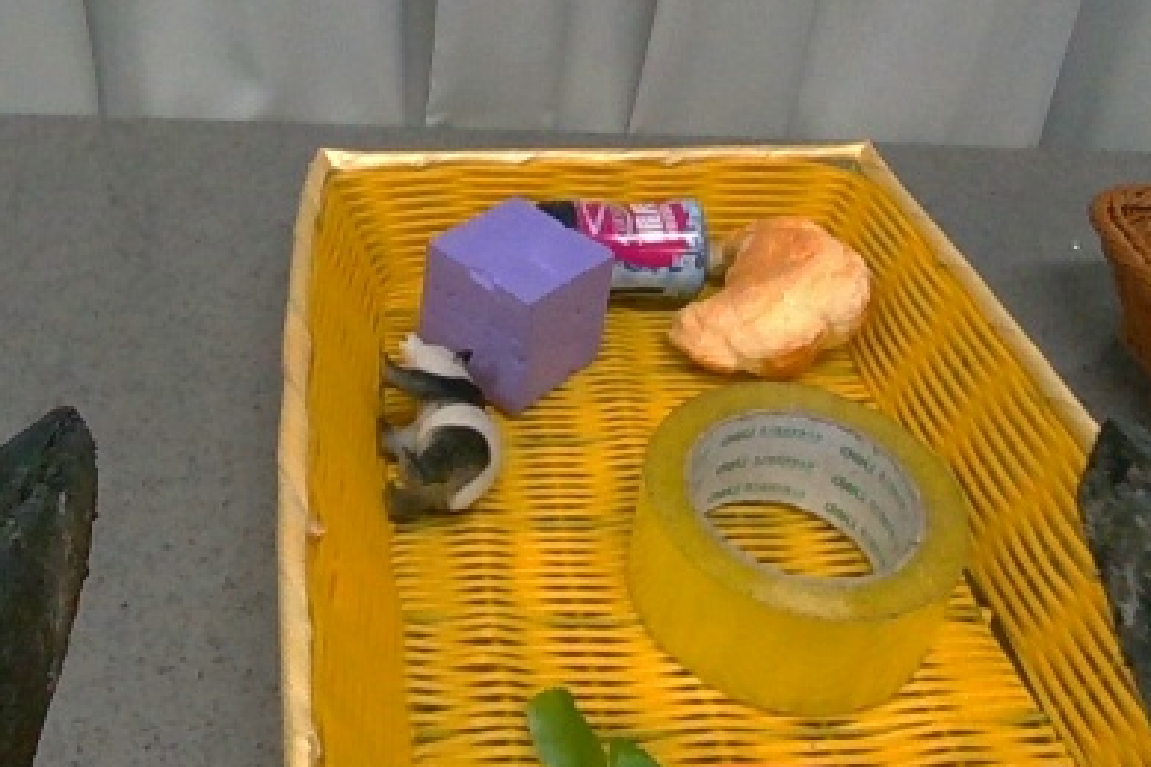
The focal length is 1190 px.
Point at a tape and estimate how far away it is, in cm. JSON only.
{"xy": [815, 647], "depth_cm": 36.7}
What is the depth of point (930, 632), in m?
0.379
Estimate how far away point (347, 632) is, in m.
0.357
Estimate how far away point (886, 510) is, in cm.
42.4
